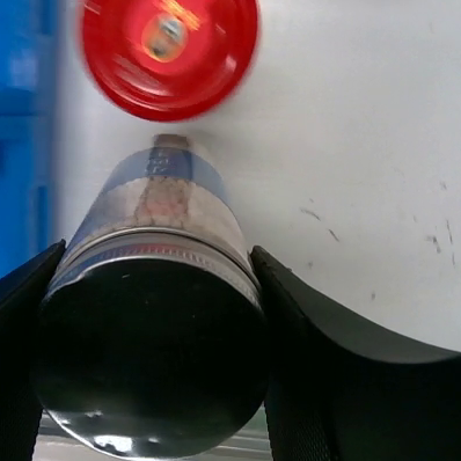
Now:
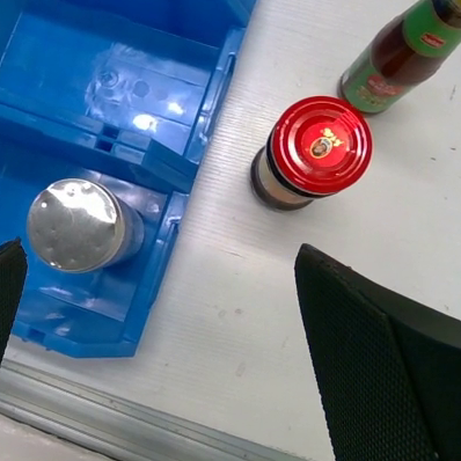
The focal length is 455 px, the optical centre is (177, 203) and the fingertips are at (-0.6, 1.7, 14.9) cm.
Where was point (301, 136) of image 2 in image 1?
[121, 29]
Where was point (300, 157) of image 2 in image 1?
[134, 72]
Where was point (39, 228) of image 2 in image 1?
out of view
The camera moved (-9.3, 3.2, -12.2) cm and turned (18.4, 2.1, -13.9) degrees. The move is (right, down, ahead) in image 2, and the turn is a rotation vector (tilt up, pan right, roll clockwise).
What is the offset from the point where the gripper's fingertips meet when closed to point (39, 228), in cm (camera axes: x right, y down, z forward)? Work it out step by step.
In image 1: out of view, so can't triangulate
Depth ≈ 27.6 cm
Right of the camera = (x - centre x) * depth / focal length = (39 - 177) * 27.6 / 455 = -8.4 cm
Down from the camera = (y - centre y) * depth / focal length = (228 - 203) * 27.6 / 455 = 1.5 cm
From the fingertips = (right, down, depth) - fingertips = (-8.4, 1.5, 27.6) - (-0.6, 1.7, 14.9) = (-7.8, -0.2, 12.7) cm
Would closing now pinch that exact spot? no
